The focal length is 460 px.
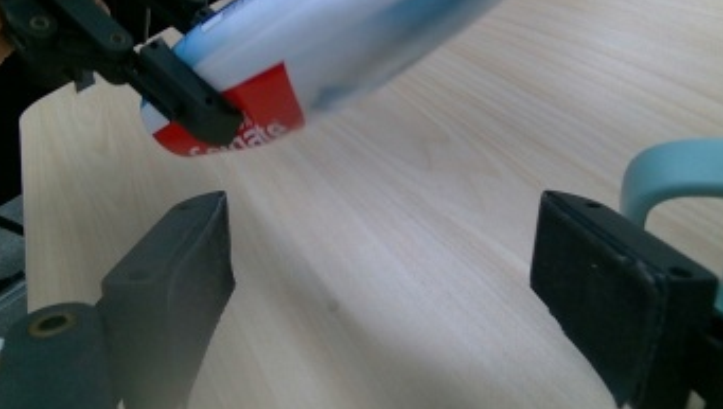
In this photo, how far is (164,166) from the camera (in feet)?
1.087

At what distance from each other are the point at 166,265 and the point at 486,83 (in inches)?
10.55

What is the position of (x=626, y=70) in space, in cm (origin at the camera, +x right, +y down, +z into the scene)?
(15.5, -7.9, 27.4)

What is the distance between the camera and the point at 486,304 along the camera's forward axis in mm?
204

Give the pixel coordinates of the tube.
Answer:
(357, 13)

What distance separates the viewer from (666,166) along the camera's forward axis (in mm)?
119

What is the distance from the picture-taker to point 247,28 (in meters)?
0.139

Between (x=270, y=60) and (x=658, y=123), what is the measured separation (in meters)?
0.210

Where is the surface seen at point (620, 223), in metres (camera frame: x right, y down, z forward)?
(0.046, 0.003, 0.085)

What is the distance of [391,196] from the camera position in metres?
0.257

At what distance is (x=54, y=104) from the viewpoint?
450 millimetres

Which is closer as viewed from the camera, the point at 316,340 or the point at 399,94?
the point at 316,340

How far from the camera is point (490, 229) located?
0.227m

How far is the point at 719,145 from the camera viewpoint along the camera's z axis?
11.5 centimetres

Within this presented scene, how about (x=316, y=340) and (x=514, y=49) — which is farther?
(x=514, y=49)

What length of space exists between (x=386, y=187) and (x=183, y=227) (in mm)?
186

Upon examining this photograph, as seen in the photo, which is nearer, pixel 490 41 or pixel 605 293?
pixel 605 293

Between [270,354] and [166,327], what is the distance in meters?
0.158
